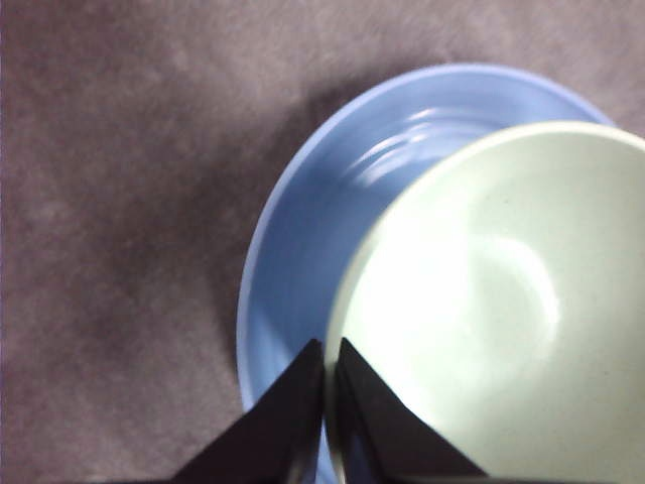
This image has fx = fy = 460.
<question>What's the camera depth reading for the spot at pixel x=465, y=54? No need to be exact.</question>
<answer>It's about 21cm away.</answer>
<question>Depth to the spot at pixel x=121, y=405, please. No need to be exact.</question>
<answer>Close to 15cm.</answer>
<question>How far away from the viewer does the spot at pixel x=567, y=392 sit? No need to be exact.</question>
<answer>It's about 17cm away.</answer>
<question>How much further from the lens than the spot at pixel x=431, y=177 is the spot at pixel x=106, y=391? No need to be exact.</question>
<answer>That's about 4cm.</answer>
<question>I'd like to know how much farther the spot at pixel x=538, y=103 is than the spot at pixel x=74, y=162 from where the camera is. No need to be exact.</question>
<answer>The gap is 3cm.</answer>
